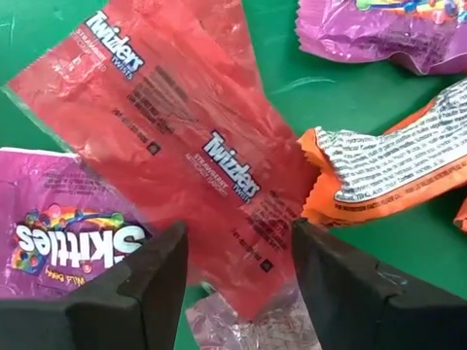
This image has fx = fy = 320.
1. If the magenta packet at column 65, row 229 slid sideways at a constant speed, which way, right or left, would get it out of the photo sooner?
left
2. Gripper's trailing side when heading for the orange-and-white packet at column 387, row 171, camera view: right or left?
left
3. Cutting a strip off one side of this photo to lose the orange-and-white packet at column 387, row 171 but keep the magenta packet at column 65, row 229, which side should I cut, left or right?
right
